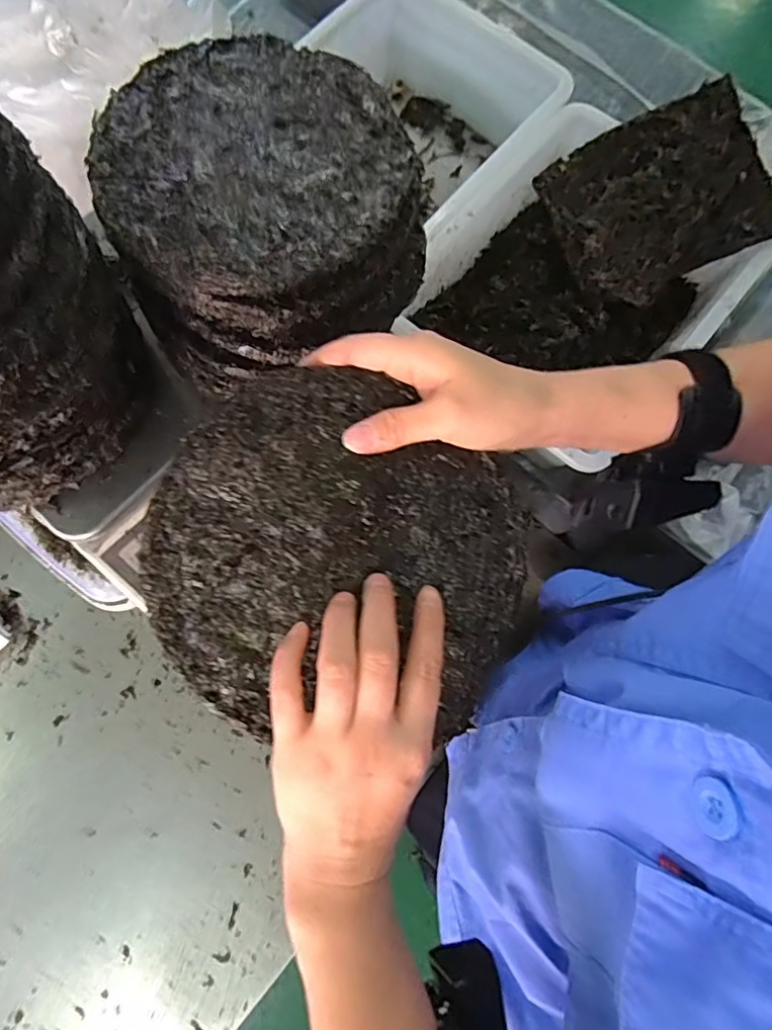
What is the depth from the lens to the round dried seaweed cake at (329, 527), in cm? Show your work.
Edges: (138, 554), (527, 554)
Physical size parallel to the image plane ≈ 20.8 cm
Size in pixels = 527 - 138 = 389 px
Focal length ≈ 560 px
Depth = focal length * physical size / size in pixels = 560 * 20.8 / 389 = 29.9 cm
